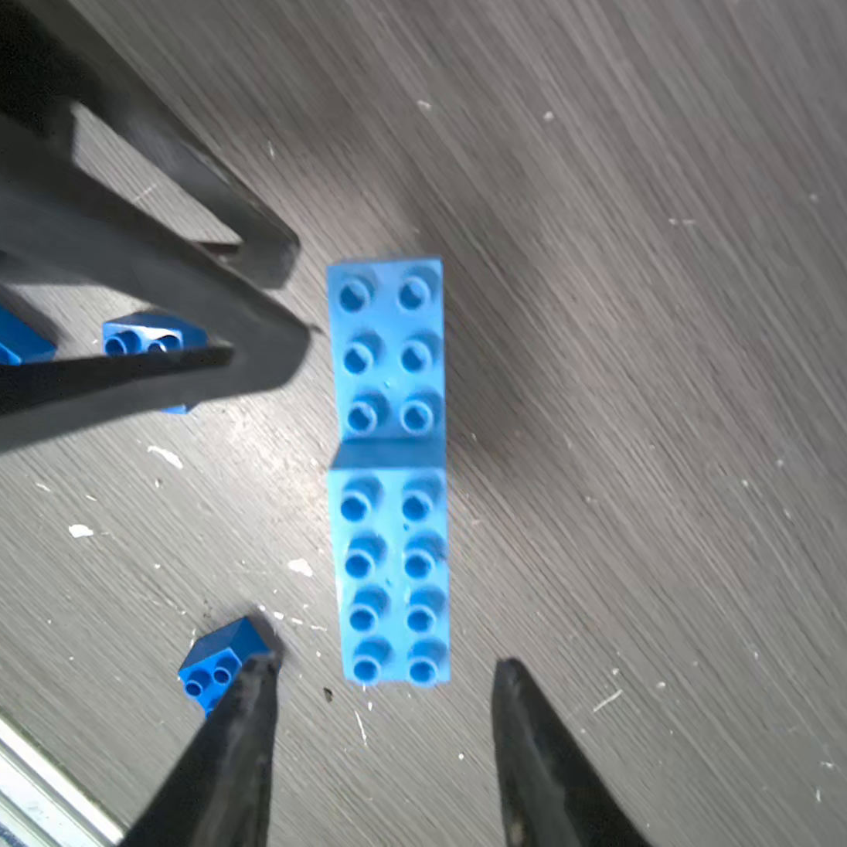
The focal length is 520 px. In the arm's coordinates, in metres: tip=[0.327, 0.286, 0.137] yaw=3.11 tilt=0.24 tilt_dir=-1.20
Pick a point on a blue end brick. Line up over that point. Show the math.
Blue end brick: at (389, 471)
Going straight down, the gripper lands at: (427, 555)
Offset right in the image: about -0.011 m
Offset up in the image: about 0.021 m
Image right, in the arm's axes = (cos(yaw), sin(yaw)) = (cos(3.11), sin(3.11)) = (-1.000, 0.032)
Image up, in the arm's axes = (-sin(yaw), cos(yaw)) = (-0.032, -1.000)
Move = offset right * image right + offset up * image up = -0.011 * (-1.000, 0.032) + 0.021 * (-0.032, -1.000) = (0.010, -0.021) m
New position = tip + move = (0.327, 0.286) + (0.010, -0.021) = (0.337, 0.265) m
Distance to move = sqrt(0.010^2 + (-0.021)^2) = 0.023 m
Lined up before the move (within 0.02 m)? 0.023 >= 0.02, so no
